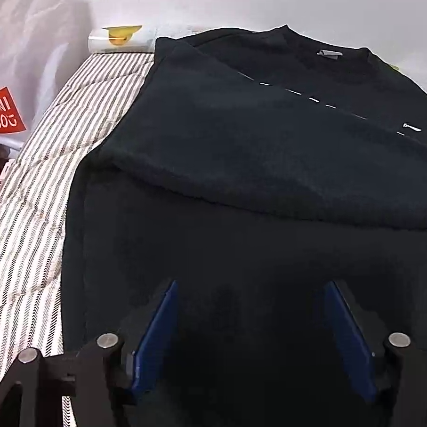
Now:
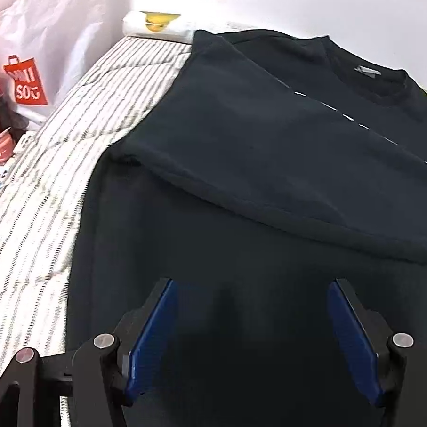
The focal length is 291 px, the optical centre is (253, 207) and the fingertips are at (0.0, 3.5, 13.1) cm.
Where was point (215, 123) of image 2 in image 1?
[184, 121]
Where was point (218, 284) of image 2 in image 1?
[214, 275]
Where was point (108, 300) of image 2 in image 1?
[101, 302]
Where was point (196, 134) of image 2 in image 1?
[167, 134]
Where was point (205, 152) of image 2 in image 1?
[177, 149]
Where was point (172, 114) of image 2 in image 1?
[144, 118]
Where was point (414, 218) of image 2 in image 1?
[392, 186]
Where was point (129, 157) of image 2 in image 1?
[108, 163]
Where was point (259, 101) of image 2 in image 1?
[225, 96]
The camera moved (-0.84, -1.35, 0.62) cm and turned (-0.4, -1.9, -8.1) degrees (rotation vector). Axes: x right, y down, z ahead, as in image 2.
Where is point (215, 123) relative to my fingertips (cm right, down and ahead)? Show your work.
Match in image 1: (184, 121)
Lens distortion: too large to triangulate
Estimated depth ≈ 24.7 cm
Right of the camera ≈ -3.3 cm
Down from the camera ≈ -7.4 cm
Offset = (right, down, depth) − fingertips = (-3.3, -7.4, 24.7) − (0.0, 3.5, 13.1) = (-3.3, -10.9, 11.6) cm
If I closed now, would that point be between the fingertips? no
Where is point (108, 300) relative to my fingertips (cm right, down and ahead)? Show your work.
Match in image 1: (101, 302)
Lens distortion: too large to triangulate
Estimated depth ≈ 14.7 cm
Right of the camera ≈ -8.4 cm
Down from the camera ≈ 5.4 cm
Offset = (right, down, depth) − fingertips = (-8.4, 5.4, 14.7) − (0.0, 3.5, 13.1) = (-8.4, 1.9, 1.6) cm
If I closed now, would that point be between the fingertips? no
